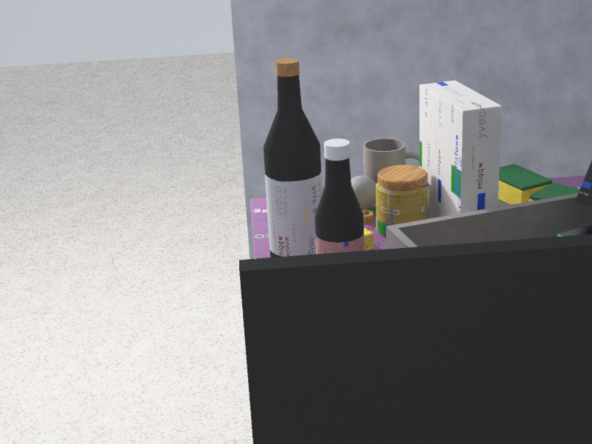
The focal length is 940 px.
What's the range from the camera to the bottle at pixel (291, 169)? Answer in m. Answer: 1.22 meters.
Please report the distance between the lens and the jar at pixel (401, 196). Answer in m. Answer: 1.37 meters.
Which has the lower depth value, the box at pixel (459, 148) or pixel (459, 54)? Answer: The box at pixel (459, 148).
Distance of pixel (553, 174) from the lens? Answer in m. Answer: 1.82 meters.
